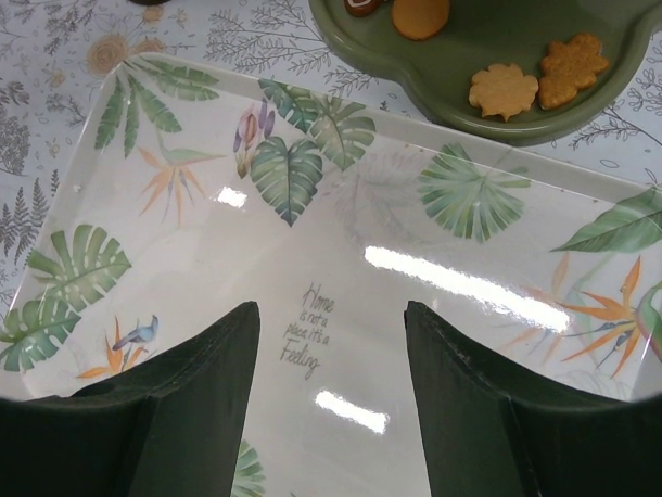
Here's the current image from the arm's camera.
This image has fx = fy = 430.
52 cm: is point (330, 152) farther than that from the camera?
no
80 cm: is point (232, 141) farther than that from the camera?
no
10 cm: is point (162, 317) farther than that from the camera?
yes
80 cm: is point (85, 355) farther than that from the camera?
no
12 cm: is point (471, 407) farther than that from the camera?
no
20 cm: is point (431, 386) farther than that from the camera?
no
